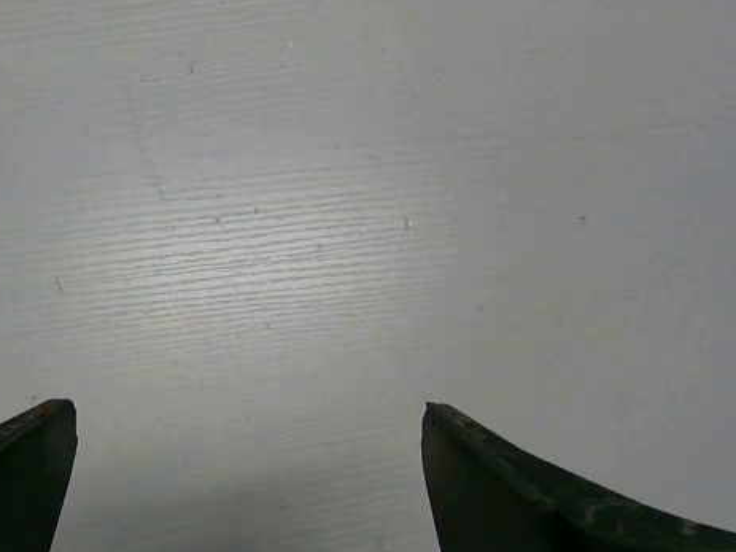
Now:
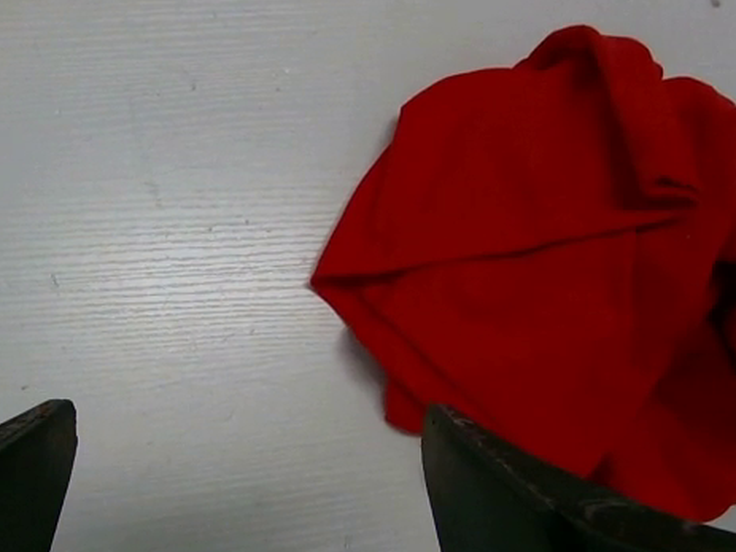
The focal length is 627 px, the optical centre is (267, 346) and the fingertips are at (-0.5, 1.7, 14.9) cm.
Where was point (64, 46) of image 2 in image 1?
[54, 36]
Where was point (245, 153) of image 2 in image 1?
[251, 137]
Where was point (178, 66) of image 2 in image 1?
[175, 48]
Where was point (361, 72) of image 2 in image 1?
[370, 40]
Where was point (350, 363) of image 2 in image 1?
[373, 355]
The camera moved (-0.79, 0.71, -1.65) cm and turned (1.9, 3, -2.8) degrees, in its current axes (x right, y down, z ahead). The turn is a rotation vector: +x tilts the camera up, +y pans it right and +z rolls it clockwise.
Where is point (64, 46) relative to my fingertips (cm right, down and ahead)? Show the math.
In image 1: (54, 36)
Lens distortion: small
With the camera's turn undone = (54, 36) rotated by (-1.9, -3, 2.8) degrees = (36, 45)
Parallax in x = 36 - 64 = -28 px
Pixels from centre = 36 - 267 = -231 px
Depth = (focal length * move right - pixels from centre * move ahead) / parallax = (627 * (-0.79) - (-231) * (-1.65)) / (-28) = (-495.33 - 381.15) / (-28) = -876.48 / (-28) = 31.3 cm
Right of the camera: about -10.3 cm
Down from the camera: about -15.1 cm
From the fingertips = (right, down, depth) - fingertips = (-10.3, -15.1, 31.3) - (-0.5, 1.7, 14.9) = (-9.8, -16.8, 16.4) cm
Would closing now pinch that exact spot? no
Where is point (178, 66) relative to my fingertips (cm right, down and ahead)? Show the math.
In image 1: (175, 48)
Lens distortion: small
With the camera's turn undone = (175, 48) rotated by (-1.9, -3, 2.8) degrees = (157, 66)
Parallax in x = 157 - 178 = -21 px
Pixels from centre = 157 - 267 = -110 px
Depth = (focal length * move right - pixels from centre * move ahead) / parallax = (627 * (-0.79) - (-110) * (-1.65)) / (-21) = (-495.33 - 181.5) / (-21) = -676.83 / (-21) = 32.2 cm
Right of the camera = (x - centre x) * depth / focal length = (178 - 267) * 32.2 / 627 = -4.6 cm
Down from the camera = (y - centre y) * depth / focal length = (66 - 346) * 32.2 / 627 = -14.4 cm
From the fingertips = (right, down, depth) - fingertips = (-4.6, -14.4, 32.2) - (-0.5, 1.7, 14.9) = (-4.1, -16.1, 17.3) cm
Would closing now pinch that exact spot? no
